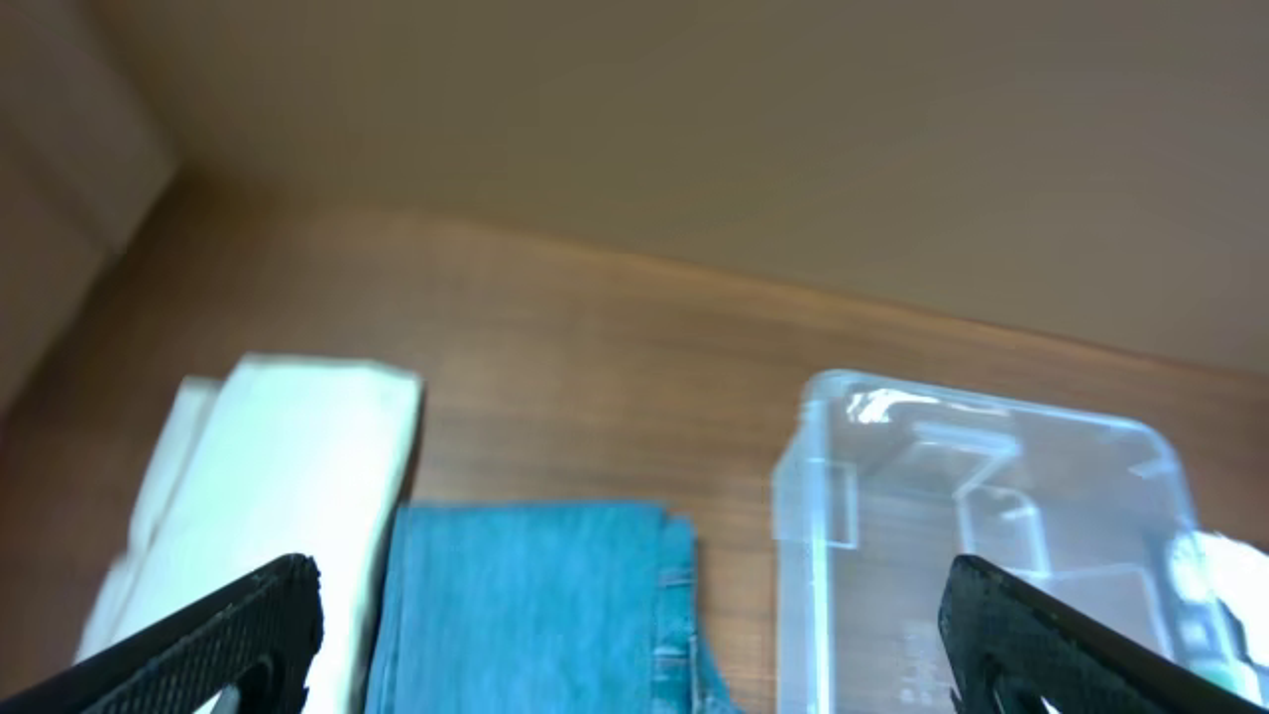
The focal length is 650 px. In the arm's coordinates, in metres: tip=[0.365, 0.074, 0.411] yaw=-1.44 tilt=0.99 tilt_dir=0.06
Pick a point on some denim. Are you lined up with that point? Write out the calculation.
Denim: pixel (540, 615)
Spot straight below the gripper: (570, 700)
Gap right in the picture ≈ -0.026 m
Gap up in the picture ≈ 0.051 m
Picture right, in the arm's axes = (cos(yaw), sin(yaw)) = (cos(-1.44), sin(-1.44)) = (0.130, -0.991)
Picture up, in the arm's axes = (-sin(yaw), cos(yaw)) = (0.991, 0.130)
Move = gap right × picture right + gap up × picture up = -0.026 × (0.130, -0.991) + 0.051 × (0.991, 0.130) = (0.047, 0.032) m
New position = tip + move = (0.365, 0.074) + (0.047, 0.032) = (0.412, 0.106) m
Distance to move = √(0.047² + 0.032²) = 0.057 m
Lined up (within 0.02 m)? 0.057 ≥ 0.02, so no
